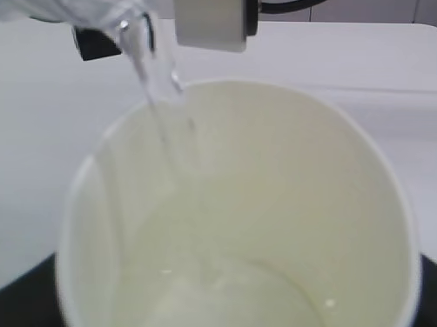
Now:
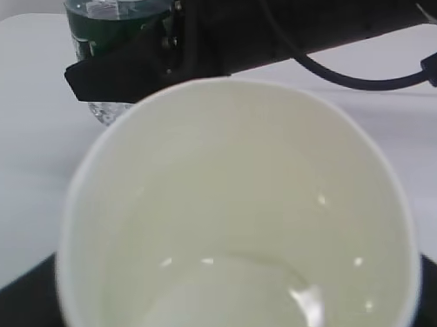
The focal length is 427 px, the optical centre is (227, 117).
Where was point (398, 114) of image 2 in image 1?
[388, 113]
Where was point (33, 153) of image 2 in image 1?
[24, 157]
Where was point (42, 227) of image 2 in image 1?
[33, 231]
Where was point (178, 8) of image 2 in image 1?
moved
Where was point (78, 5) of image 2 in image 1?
moved
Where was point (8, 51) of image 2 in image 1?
out of view
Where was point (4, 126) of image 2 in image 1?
out of view
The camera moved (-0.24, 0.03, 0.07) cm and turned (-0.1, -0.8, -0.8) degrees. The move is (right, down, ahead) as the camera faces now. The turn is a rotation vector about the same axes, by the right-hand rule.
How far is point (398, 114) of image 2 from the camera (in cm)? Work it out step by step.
In image 1: (388, 113)
Lens distortion: small
With the camera's turn undone = (388, 113) rotated by (0.1, 0.8, 0.8) degrees = (395, 115)
Shift in x = 395 − 398 = -3 px, too small to triangulate
Estimated depth ≈ 34.0 cm
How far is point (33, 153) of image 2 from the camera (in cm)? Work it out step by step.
In image 1: (24, 157)
Lens distortion: small
With the camera's turn undone = (24, 157) rotated by (0.1, 0.8, 0.8) degrees = (31, 153)
Shift in x = 31 − 33 = -2 px, too small to triangulate
Estimated depth ≈ 31.4 cm
